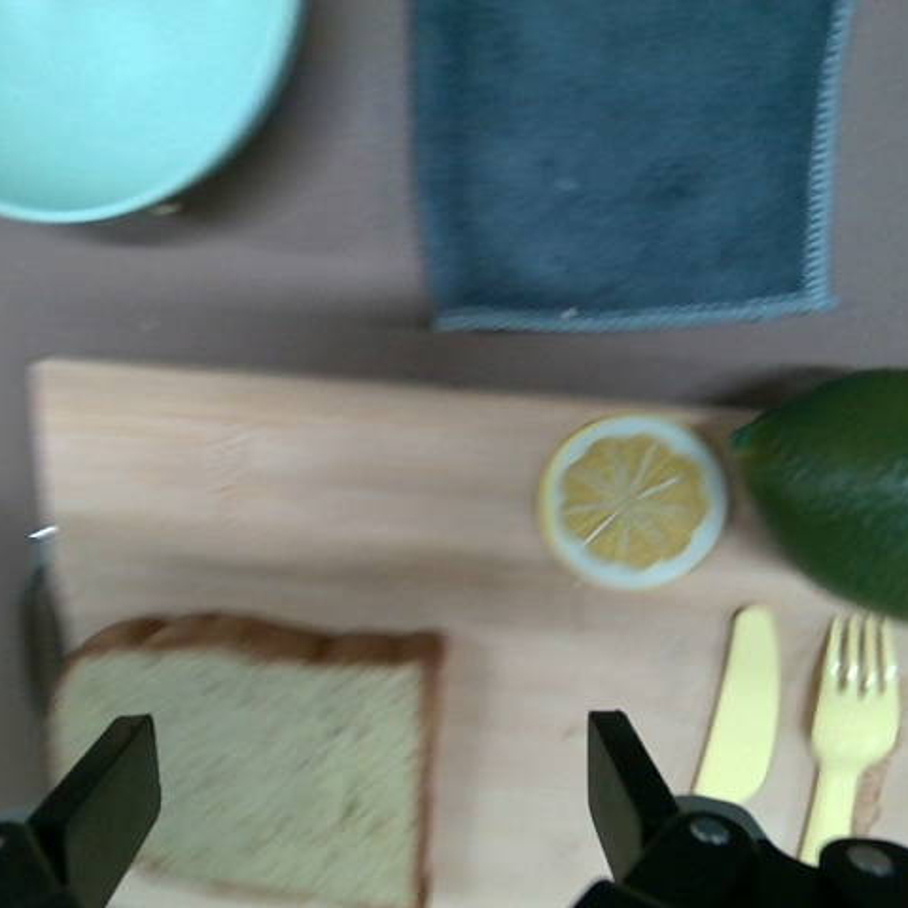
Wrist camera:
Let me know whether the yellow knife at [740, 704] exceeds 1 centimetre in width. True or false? true
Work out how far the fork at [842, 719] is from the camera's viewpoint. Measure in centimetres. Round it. 24 centimetres
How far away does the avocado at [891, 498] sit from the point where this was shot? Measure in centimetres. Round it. 17 centimetres
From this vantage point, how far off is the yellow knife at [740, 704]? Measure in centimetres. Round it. 25 centimetres
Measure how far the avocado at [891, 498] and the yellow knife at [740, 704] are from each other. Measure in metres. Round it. 0.11 metres
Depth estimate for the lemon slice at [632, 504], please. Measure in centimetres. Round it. 23 centimetres
